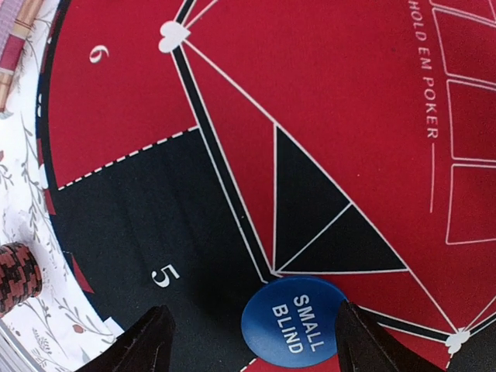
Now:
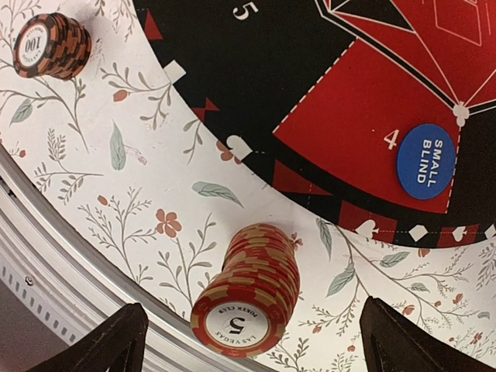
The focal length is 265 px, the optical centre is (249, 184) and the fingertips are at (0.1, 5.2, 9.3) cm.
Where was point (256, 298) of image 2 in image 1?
out of view
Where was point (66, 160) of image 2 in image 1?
[53, 356]
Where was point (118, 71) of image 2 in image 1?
[70, 307]
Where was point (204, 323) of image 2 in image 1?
out of view
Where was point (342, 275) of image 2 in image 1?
out of view
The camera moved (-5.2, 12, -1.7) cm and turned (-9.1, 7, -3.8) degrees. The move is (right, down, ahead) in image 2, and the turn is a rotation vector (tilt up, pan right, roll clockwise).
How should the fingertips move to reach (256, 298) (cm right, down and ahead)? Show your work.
Same point in image 1: out of view, so can't triangulate
Estimated depth ≈ 9.5 cm
Right of the camera ≈ 0.3 cm
Down from the camera ≈ 4.4 cm
Offset = (right, down, depth) - fingertips = (0.3, 4.4, 9.5) - (0.1, 5.2, 9.3) = (0.2, -0.8, 0.2) cm
If I closed now, would that point be between the fingertips? maybe
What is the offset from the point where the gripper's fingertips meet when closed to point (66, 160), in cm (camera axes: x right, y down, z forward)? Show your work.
Same point in image 1: (53, 356)
Lens distortion: too large to triangulate
Estimated depth ≈ 15.4 cm
Right of the camera ≈ -12.8 cm
Down from the camera ≈ -1.7 cm
Offset = (right, down, depth) - fingertips = (-12.8, -1.7, 15.4) - (0.1, 5.2, 9.3) = (-12.9, -6.9, 6.1) cm
If I closed now, would that point be between the fingertips? no
